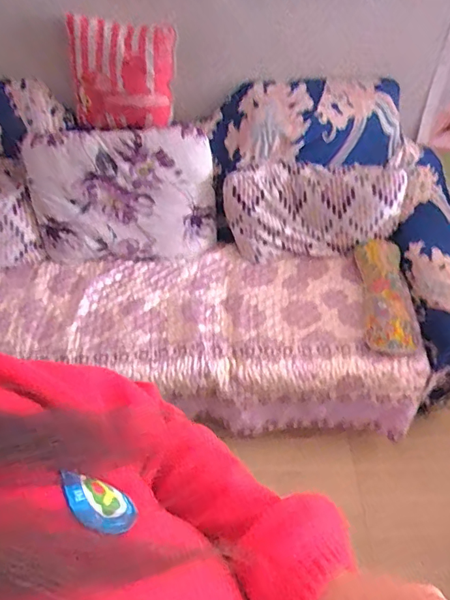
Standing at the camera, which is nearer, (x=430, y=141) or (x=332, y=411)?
(x=332, y=411)

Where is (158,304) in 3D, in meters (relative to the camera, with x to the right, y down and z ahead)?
(-0.215, 0.014, 1.500)

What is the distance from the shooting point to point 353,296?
154.3 centimetres

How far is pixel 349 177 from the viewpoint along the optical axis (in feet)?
4.955

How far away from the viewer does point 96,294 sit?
4.989ft

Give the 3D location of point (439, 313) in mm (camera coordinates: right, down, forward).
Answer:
(644, 40, 1384)

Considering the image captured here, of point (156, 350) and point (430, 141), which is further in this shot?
point (430, 141)

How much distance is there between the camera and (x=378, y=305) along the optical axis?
4.682 ft

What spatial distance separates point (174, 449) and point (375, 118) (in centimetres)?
152.5

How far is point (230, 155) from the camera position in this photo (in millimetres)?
1573

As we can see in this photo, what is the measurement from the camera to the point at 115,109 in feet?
5.198

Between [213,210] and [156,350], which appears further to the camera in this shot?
[213,210]

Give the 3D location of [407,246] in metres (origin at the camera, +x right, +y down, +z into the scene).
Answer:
(0.609, -0.177, 1.537)

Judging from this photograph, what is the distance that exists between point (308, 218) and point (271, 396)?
620 mm

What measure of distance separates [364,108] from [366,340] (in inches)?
31.02

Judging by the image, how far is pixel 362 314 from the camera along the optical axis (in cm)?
145.1

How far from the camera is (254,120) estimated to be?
1.552 m

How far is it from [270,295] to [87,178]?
0.688m

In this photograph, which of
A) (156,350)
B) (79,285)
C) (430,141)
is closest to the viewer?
(156,350)

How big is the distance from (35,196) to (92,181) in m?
0.216

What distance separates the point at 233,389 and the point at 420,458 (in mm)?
741

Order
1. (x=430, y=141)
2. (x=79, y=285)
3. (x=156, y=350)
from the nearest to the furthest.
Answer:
(x=156, y=350), (x=79, y=285), (x=430, y=141)

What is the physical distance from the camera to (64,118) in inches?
53.76
